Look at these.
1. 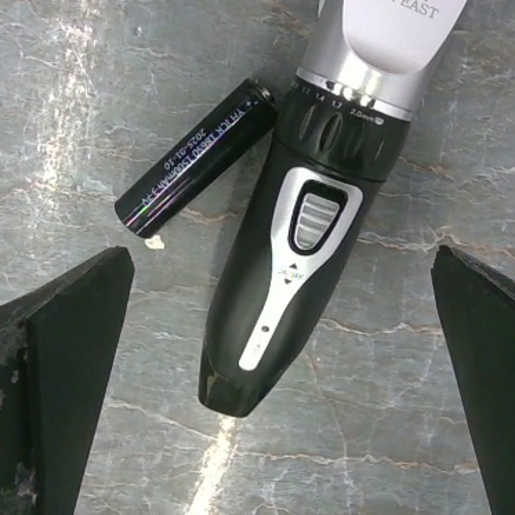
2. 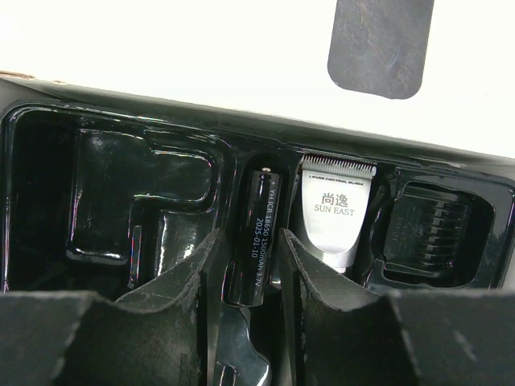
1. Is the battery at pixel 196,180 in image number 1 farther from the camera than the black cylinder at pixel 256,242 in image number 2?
yes
